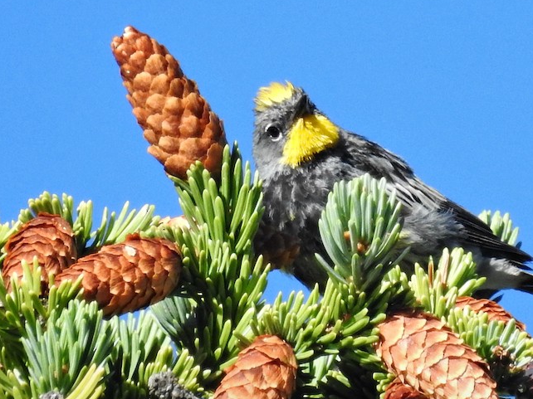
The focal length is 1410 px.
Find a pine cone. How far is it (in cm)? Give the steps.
Pixel: (167, 105)
Opposite edges: (125, 30), (217, 175)
Span in the image = √((217 − 125)² + (175 − 30)²) = 172 px
Real span ≈ 5.0 cm
Distance = focal length × real span / span in the image = 1410 × 5.0 / 172 = 41.0 cm
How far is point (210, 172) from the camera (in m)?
0.410
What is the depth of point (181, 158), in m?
0.409
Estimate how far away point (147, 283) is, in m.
0.377
